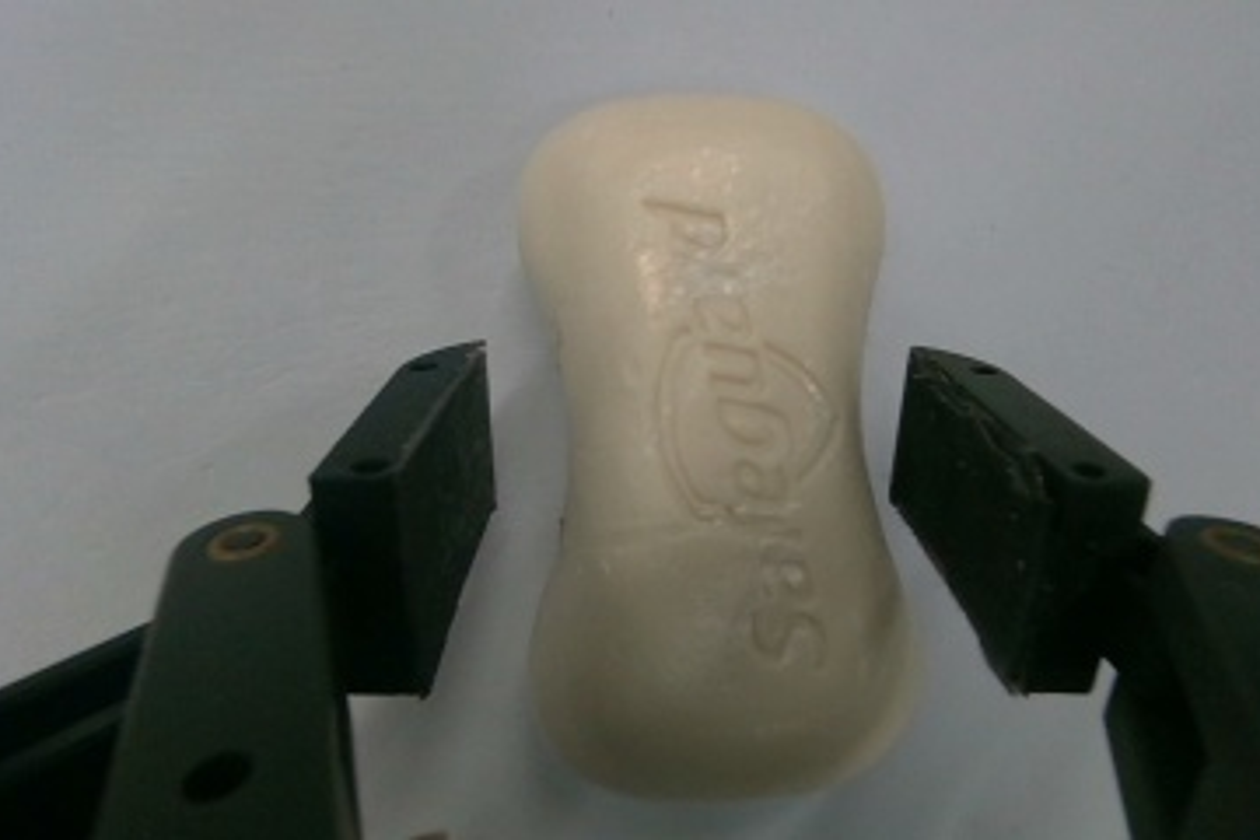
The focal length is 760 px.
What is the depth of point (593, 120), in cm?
10.2
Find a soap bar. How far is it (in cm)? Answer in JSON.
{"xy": [722, 680], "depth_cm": 8.8}
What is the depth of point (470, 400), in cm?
9.4
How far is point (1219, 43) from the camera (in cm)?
14.2
